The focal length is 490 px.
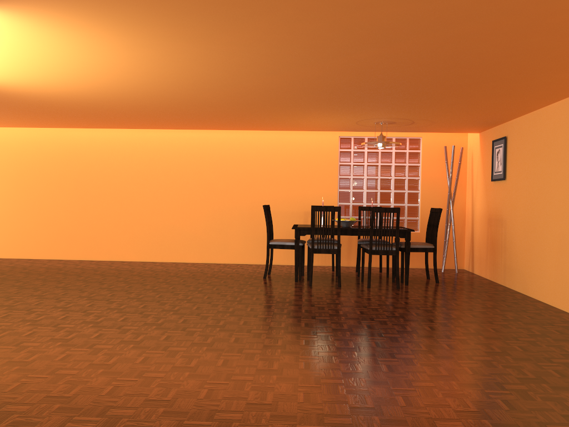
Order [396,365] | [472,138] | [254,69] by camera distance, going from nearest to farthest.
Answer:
[396,365], [254,69], [472,138]

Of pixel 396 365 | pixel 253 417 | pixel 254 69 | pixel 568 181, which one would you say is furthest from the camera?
pixel 568 181

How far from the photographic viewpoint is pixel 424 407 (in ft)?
6.61

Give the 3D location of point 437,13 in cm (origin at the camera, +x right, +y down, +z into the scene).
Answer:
(71, -92, 227)

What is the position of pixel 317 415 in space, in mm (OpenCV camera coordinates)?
(129, 788, 1927)

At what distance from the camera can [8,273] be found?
17.7 ft

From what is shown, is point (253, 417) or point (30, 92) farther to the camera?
point (30, 92)

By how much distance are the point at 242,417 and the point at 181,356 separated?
0.83 metres

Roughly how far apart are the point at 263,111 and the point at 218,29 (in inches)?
89.8

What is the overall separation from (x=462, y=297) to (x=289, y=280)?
5.71ft

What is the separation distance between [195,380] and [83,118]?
405cm

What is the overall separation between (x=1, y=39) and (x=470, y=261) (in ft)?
18.0

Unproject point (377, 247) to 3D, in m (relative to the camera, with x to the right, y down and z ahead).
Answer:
(0.93, 0.33, 4.90)

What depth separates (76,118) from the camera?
5.42m

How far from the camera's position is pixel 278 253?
6.54 metres

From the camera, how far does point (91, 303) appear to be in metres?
3.89

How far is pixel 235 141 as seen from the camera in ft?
21.5

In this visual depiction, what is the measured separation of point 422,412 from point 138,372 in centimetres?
132

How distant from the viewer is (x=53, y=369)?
2.38 m

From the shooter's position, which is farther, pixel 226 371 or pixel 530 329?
pixel 530 329

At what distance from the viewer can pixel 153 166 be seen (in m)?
6.59

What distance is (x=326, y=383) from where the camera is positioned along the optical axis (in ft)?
7.42

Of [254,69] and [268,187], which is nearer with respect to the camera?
[254,69]
